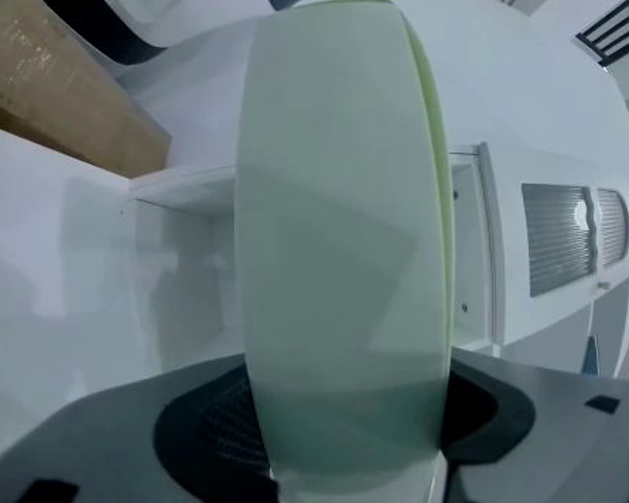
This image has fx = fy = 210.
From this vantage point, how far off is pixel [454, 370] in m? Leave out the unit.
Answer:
0.068
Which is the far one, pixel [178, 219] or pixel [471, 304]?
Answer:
pixel [178, 219]
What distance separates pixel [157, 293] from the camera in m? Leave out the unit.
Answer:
0.295
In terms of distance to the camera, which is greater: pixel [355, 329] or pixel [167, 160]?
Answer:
pixel [167, 160]
